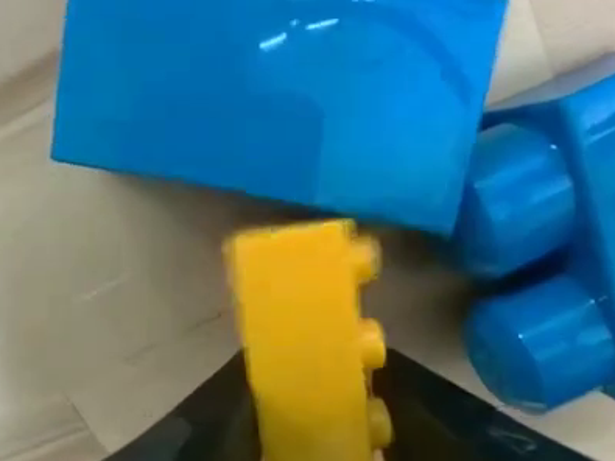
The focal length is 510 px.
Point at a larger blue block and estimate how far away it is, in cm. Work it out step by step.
Location: (290, 97)
Edges: (66, 36), (480, 115)
Size in the image = √((480 − 66)² + (115 − 36)²) = 421 px
Real size ≈ 6.1 cm
Depth = focal length × real size ÷ size in the image = 510 × 6.1 ÷ 421 = 7.4 cm
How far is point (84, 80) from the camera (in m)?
0.069
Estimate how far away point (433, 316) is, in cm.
11.7
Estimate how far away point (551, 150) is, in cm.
8.5
